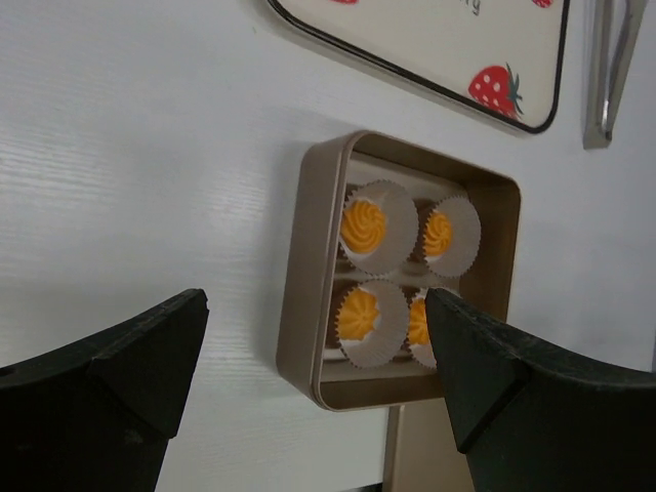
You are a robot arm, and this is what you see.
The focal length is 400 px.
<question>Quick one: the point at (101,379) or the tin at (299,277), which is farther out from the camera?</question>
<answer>The tin at (299,277)</answer>
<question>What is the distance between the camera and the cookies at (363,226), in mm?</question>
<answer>309 millimeters</answer>
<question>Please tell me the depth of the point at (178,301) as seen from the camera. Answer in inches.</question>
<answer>5.0 inches</answer>
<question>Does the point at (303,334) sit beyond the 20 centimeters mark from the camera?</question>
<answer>Yes</answer>
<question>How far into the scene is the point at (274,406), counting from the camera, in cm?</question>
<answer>29.4 centimeters</answer>
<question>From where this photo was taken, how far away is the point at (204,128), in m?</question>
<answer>0.256 meters</answer>
